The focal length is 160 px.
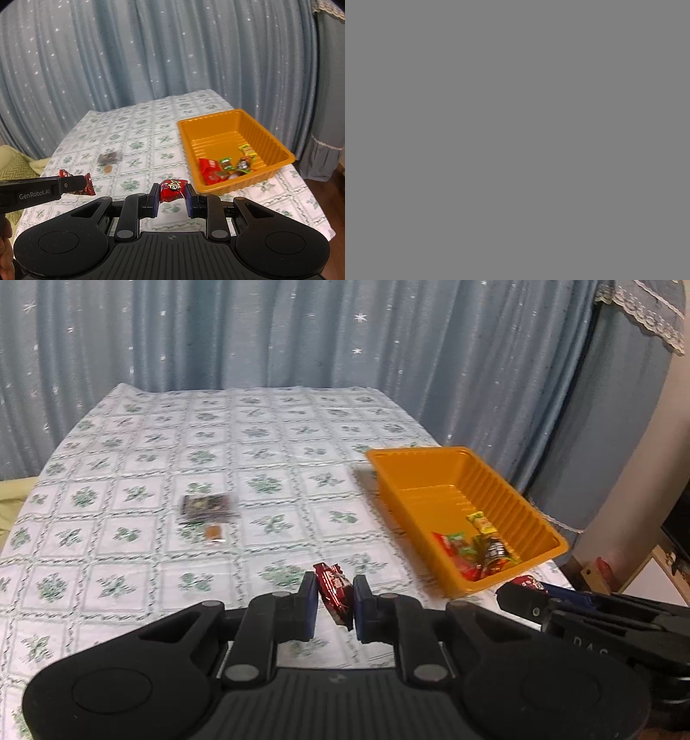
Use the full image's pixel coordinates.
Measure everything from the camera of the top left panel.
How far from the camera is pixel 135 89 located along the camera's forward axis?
86.7 centimetres

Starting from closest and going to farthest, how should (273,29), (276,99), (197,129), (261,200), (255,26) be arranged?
(261,200)
(197,129)
(255,26)
(273,29)
(276,99)

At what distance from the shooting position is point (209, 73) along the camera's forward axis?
2.821ft

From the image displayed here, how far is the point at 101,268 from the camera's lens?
0.122 feet

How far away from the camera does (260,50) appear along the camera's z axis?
74.0 centimetres

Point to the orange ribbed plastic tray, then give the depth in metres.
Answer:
(278, 144), 0.302 metres

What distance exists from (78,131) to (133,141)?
1.314 ft

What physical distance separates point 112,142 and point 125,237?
0.56 metres

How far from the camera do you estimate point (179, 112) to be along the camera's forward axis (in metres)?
0.68

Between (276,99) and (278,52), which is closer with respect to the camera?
(278,52)

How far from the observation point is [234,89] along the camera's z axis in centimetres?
96.5

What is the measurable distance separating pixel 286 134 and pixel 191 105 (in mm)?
1013

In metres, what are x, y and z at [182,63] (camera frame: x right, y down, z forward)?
(0.061, -0.491, 0.833)

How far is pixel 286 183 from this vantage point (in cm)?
28.5

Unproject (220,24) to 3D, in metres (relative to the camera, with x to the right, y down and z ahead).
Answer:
(0.293, -0.745, 0.717)

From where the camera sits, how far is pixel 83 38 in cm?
67.4

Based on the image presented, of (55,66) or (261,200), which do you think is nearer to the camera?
(261,200)

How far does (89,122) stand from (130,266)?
911 millimetres
